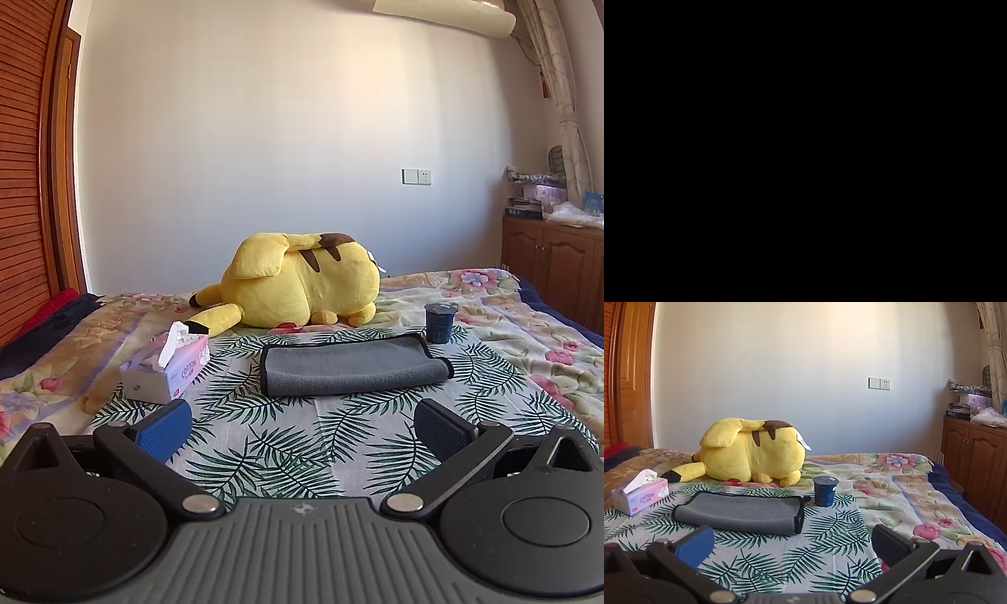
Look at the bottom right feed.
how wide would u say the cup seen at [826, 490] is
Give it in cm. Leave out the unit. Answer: 5.2
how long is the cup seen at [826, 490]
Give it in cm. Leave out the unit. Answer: 7.9
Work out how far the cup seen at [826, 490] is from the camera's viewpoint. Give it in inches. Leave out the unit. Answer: 23.0
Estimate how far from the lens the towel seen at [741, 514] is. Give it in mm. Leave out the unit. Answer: 519
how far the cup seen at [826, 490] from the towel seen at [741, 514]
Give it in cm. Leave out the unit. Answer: 21.1
